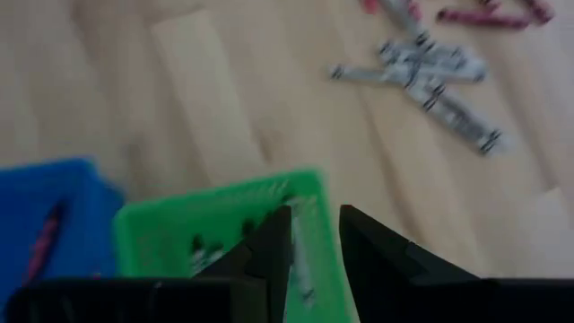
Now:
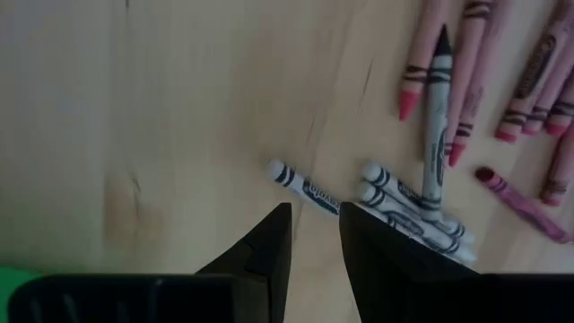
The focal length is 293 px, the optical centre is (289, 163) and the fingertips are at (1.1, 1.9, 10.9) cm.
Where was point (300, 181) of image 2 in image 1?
[347, 68]
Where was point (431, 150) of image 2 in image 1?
[399, 12]
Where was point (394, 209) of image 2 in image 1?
[407, 57]
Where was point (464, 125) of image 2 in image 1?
out of view
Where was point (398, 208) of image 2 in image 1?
[409, 55]
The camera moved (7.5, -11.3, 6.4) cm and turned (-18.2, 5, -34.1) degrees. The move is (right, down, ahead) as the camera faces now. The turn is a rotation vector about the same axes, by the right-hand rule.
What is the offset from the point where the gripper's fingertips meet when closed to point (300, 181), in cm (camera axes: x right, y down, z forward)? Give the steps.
In image 1: (347, 68)
Lens distortion: small
Without the rotation = (347, 68) rotated by (18.2, -5, 34.1) degrees = (406, 10)
Shift in y = 10 − 181 = -171 px
Pixels from centre = 10 − 163 = -153 px
Depth = (focal length × move down − pixels from centre × move ahead) / shift = (293 × (-11.3) − (-153) × 6.4) / (-171) = (-3310.9 − (-979.2)) / (-171) = -2331.7 / (-171) = 13.6 cm
Right of the camera = (x − centre x) × depth / focal length = (300 − 289) × 13.6 / 293 = 0.5 cm
Down from the camera = (y − centre y) × depth / focal length = (181 − 163) × 13.6 / 293 = 0.8 cm
Offset = (right, down, depth) − fingertips = (0.5, 0.8, 13.6) − (1.1, 1.9, 10.9) = (-0.6, -1.1, 2.7) cm
Would the fingertips close on that exact spot? no
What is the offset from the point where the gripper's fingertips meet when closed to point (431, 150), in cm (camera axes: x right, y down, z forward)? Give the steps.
In image 1: (399, 12)
Lens distortion: small
Without the rotation = (399, 12) rotated by (18.2, -5, 34.1) degrees = (494, -11)
Shift in y = -11 − 150 = -161 px
Pixels from centre = -11 − 163 = -174 px
Depth = (focal length × move down − pixels from centre × move ahead) / shift = (293 × (-11.3) − (-174) × 6.4) / (-161) = (-3310.9 − (-1113.6)) / (-161) = -2197.3 / (-161) = 13.6 cm
Right of the camera = (x − centre x) × depth / focal length = (431 − 289) × 13.6 / 293 = 6.6 cm
Down from the camera = (y − centre y) × depth / focal length = (150 − 163) × 13.6 / 293 = -0.6 cm
Offset = (right, down, depth) − fingertips = (6.6, -0.6, 13.6) − (1.1, 1.9, 10.9) = (5.5, -2.5, 2.7) cm
Would the fingertips close on that exact spot? no
